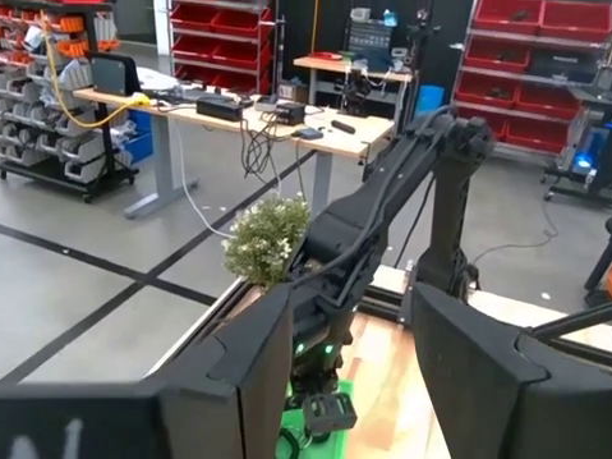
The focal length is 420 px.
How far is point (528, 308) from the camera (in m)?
0.882
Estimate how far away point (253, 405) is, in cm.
6.6
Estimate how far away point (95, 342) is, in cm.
180.7
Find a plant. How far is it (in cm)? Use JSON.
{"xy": [268, 228], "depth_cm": 70.1}
